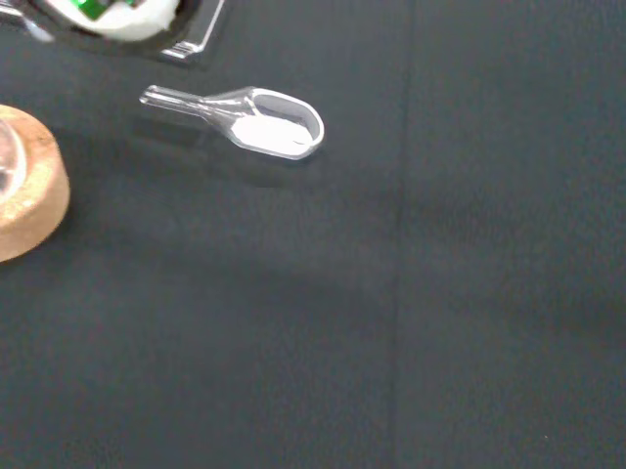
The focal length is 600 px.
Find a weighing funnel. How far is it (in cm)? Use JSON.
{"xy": [249, 121], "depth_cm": 35.2}
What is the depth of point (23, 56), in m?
0.355
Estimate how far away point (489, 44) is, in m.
0.444
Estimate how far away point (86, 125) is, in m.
0.340
